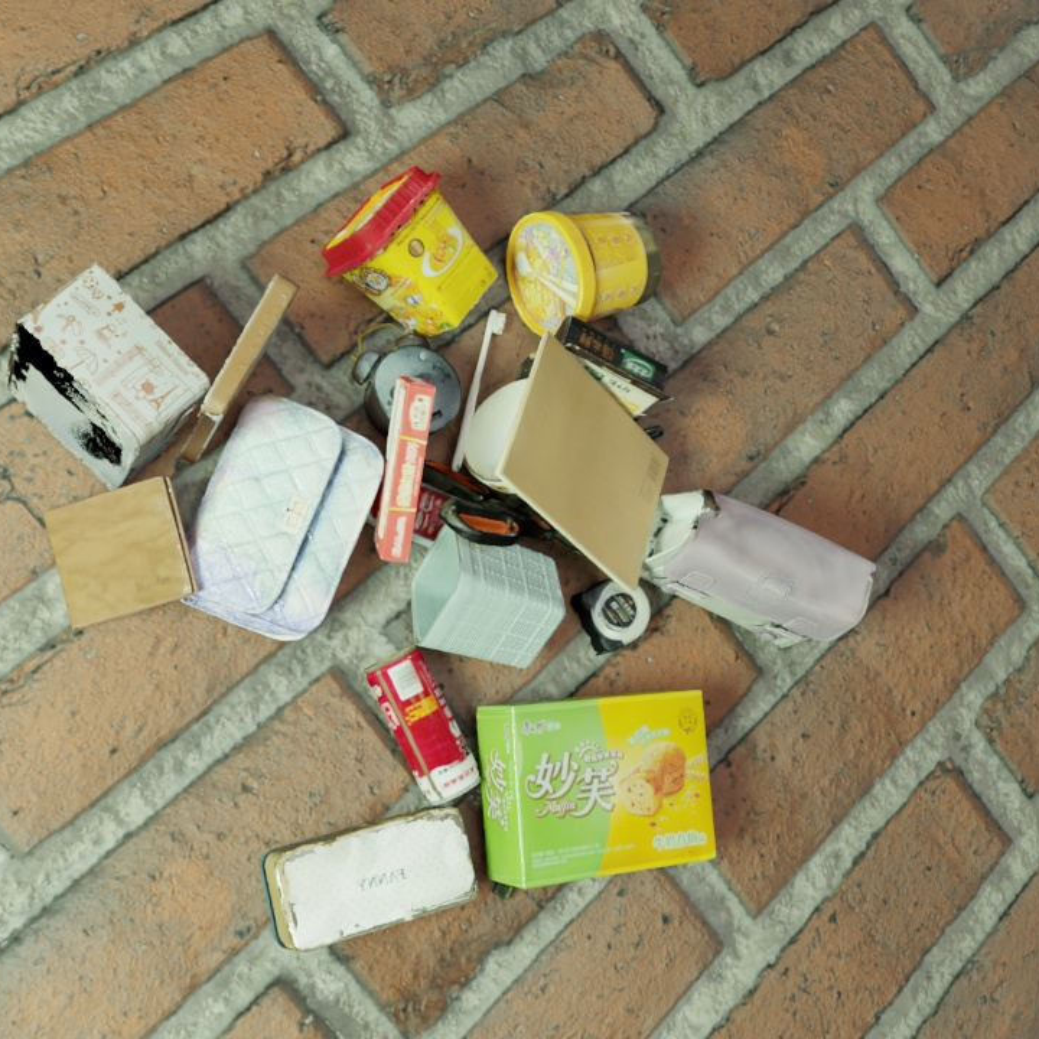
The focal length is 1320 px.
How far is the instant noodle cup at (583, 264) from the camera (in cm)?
128.3
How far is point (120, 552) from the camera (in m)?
1.061
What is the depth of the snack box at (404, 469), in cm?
114.3
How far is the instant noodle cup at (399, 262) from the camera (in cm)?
121.4
